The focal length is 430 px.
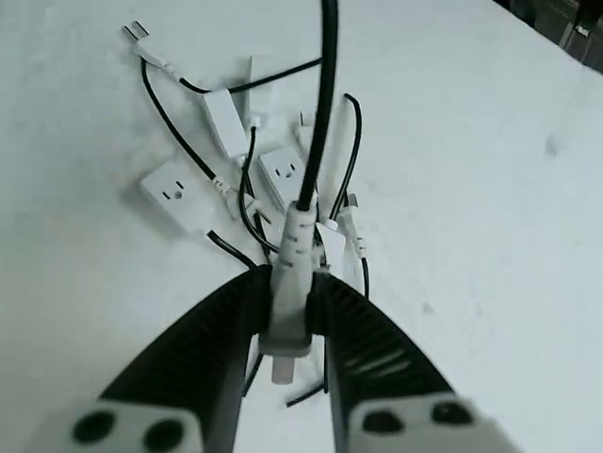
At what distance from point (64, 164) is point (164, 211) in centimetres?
8.1

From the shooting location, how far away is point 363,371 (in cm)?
9.0

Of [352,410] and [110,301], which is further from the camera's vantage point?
[110,301]

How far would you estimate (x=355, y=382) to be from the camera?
0.09 metres

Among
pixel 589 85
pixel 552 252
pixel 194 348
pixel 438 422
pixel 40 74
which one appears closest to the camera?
pixel 438 422

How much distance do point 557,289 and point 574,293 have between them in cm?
1.6

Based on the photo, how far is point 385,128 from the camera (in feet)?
1.22

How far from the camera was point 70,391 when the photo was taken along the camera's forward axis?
26.0 cm

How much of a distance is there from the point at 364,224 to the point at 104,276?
0.19m

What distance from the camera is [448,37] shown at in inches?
16.68

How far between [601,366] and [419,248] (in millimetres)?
173

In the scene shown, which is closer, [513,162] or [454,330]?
[454,330]

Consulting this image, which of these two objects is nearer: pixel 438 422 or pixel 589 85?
pixel 438 422

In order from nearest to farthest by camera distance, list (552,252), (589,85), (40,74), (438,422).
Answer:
1. (438,422)
2. (40,74)
3. (552,252)
4. (589,85)

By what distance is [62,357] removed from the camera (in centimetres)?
26.5

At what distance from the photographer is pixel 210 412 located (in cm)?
7.9

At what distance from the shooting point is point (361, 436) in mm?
72

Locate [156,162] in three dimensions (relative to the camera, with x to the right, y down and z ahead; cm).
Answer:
(-10.4, -4.3, 31.8)

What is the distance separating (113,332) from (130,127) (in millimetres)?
149

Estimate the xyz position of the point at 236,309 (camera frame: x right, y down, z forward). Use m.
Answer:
(-0.016, 0.024, 0.115)

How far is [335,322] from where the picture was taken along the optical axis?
0.361ft

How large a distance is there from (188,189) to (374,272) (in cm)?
15.1

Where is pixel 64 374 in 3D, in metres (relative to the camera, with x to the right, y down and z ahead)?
(-0.141, 0.093, 0.262)
